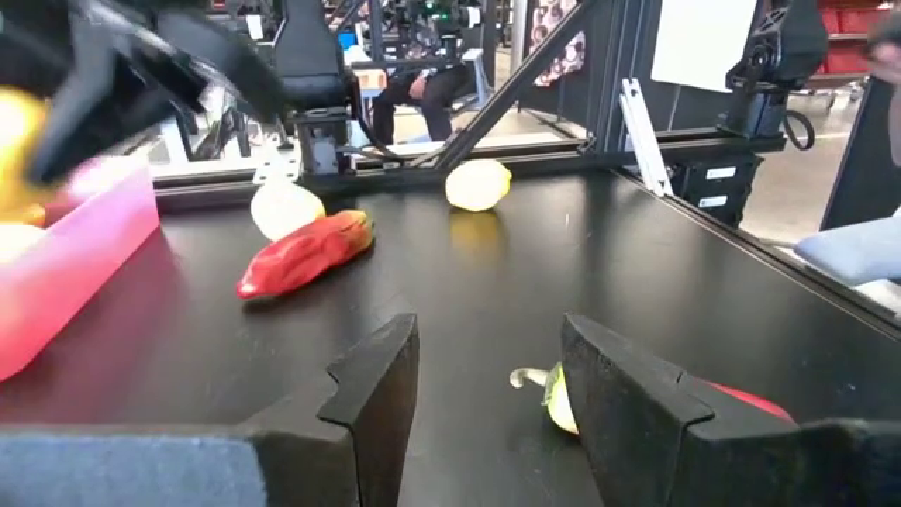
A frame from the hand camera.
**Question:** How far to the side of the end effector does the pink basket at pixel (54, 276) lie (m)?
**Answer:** 0.281m to the left

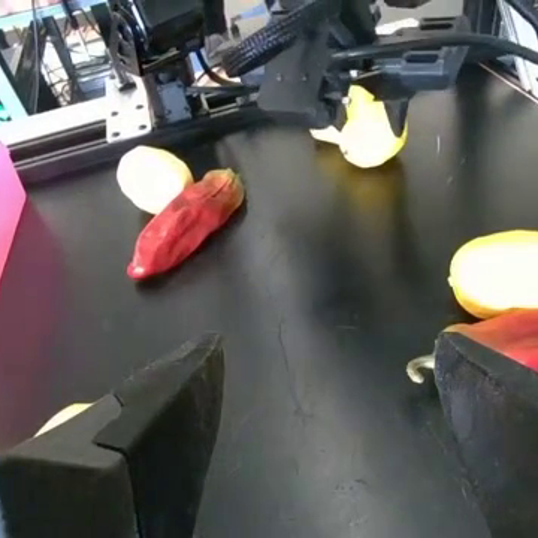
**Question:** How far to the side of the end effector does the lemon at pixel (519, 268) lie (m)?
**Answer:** 0.123m to the right

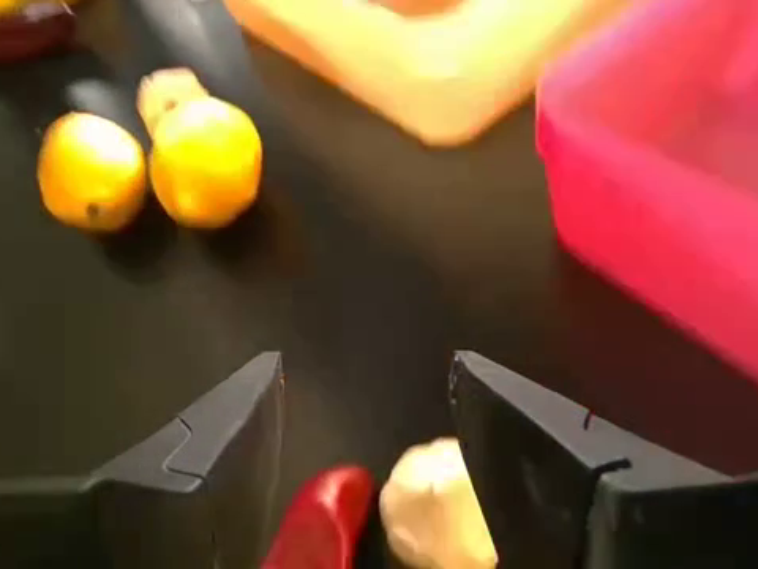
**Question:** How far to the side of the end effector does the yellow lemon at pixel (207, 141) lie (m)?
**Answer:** 0.063m to the left

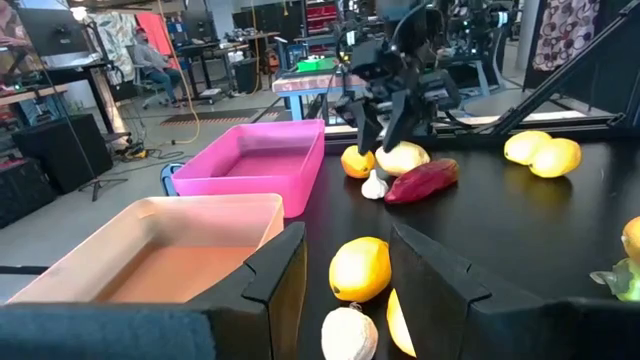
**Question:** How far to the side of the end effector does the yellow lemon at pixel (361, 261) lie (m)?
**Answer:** 0.024m to the right

